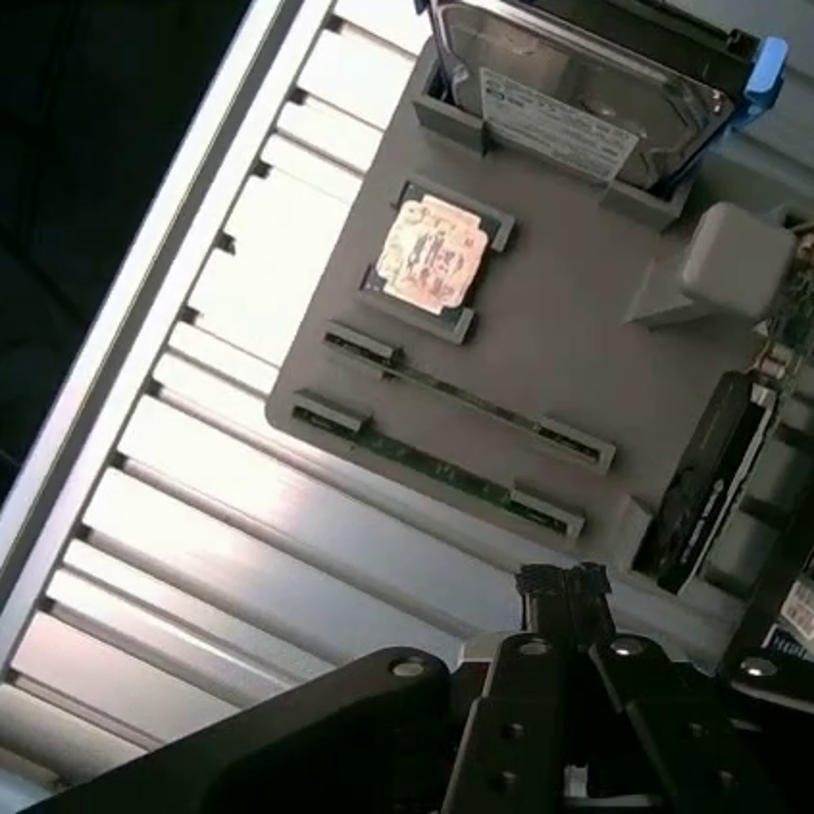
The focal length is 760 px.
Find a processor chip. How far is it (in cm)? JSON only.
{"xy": [428, 266], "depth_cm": 34.9}
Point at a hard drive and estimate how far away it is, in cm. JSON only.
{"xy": [582, 68], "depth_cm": 23.3}
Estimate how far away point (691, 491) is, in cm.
31.0
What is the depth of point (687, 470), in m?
0.329
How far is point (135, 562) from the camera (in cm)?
37.1
